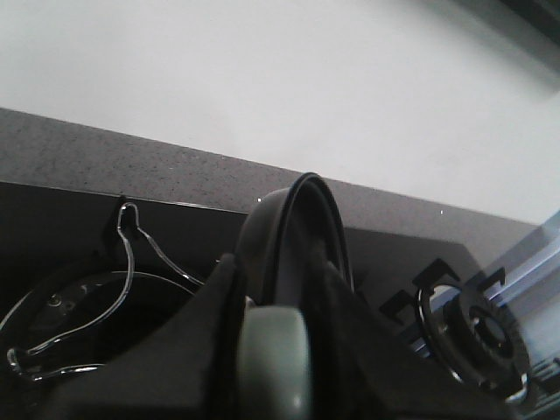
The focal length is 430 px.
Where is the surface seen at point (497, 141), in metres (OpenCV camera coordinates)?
(0.364, -0.083, 0.726)

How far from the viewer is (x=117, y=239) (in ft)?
1.221

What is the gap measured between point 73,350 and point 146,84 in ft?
0.865

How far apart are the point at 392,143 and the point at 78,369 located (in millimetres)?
506

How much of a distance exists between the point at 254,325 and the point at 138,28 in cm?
36.9

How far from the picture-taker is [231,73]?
0.459 meters

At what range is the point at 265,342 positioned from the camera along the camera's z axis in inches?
3.41

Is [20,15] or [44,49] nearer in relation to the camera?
[20,15]

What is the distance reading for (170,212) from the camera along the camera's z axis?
434mm

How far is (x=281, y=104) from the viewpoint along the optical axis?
0.514 metres

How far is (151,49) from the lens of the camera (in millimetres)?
410

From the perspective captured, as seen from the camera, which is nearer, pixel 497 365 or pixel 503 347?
pixel 497 365

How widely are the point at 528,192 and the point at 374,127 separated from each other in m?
0.504

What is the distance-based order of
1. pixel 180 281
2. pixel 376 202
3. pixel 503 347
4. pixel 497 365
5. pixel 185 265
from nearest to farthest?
1. pixel 180 281
2. pixel 185 265
3. pixel 497 365
4. pixel 503 347
5. pixel 376 202

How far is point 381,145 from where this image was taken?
2.080 feet

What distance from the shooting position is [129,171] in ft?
1.442

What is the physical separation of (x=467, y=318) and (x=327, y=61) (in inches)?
13.70

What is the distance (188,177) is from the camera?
0.487 meters

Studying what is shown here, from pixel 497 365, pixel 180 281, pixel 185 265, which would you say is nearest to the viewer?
pixel 180 281

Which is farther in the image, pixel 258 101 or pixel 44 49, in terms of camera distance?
pixel 258 101

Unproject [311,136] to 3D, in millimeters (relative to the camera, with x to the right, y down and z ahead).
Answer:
(42, -72, 572)

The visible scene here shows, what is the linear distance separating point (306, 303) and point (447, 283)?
47.6 centimetres

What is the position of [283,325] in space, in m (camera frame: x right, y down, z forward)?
(0.000, 0.028, 0.090)
